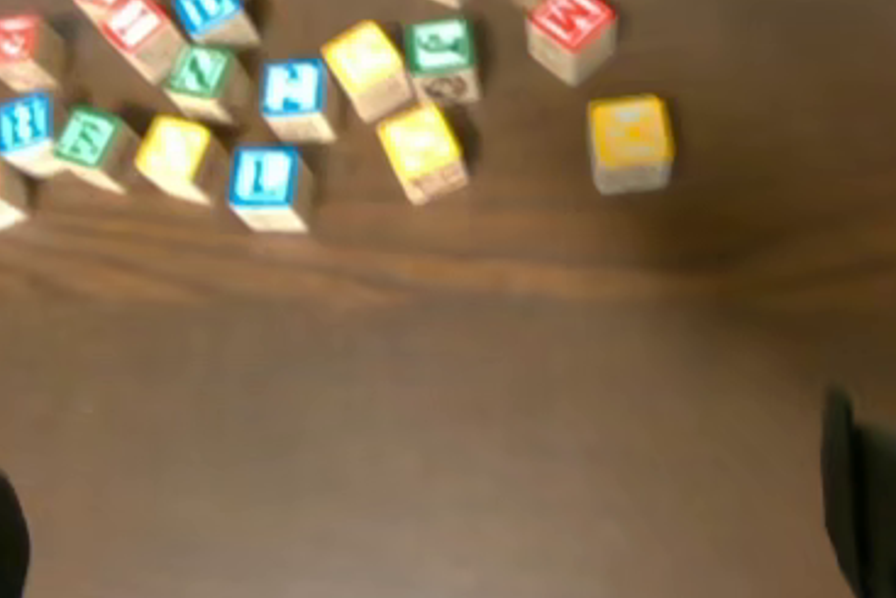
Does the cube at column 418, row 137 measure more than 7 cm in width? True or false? False
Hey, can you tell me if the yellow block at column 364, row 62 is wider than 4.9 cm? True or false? False
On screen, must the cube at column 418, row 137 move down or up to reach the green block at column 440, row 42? Up
